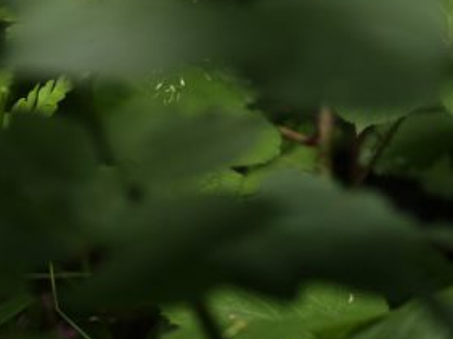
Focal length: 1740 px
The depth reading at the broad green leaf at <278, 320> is 0.602 meters.
